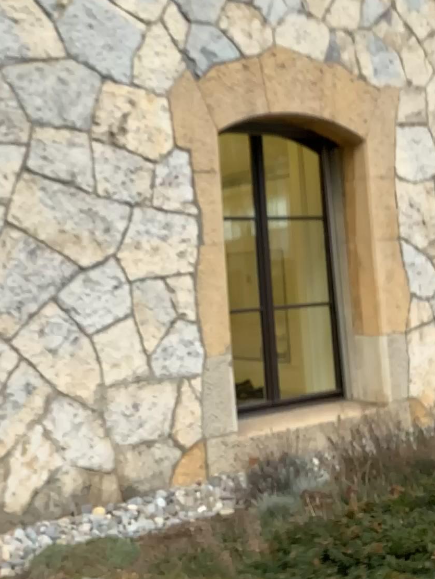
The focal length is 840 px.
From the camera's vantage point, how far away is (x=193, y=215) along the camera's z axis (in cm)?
491

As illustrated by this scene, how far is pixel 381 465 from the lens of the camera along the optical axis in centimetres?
412

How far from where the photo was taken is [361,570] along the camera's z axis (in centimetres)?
147

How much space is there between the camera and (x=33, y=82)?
4.28 metres

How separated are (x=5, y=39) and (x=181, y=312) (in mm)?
1811

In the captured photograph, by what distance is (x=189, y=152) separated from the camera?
4.91m

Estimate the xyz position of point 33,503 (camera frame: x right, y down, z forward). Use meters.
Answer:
(-0.91, 1.06, 4.23)

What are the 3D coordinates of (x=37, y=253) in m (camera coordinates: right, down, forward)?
(-0.93, -0.18, 4.30)

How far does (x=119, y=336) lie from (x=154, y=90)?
56.3 inches

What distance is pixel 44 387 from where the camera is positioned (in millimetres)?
4306

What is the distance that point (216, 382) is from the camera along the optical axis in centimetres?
499

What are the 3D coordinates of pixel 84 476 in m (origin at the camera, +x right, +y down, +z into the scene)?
(-0.69, 0.96, 4.41)

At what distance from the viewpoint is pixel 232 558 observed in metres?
1.58

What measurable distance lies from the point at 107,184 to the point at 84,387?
1100 mm

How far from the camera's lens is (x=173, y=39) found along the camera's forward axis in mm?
4856
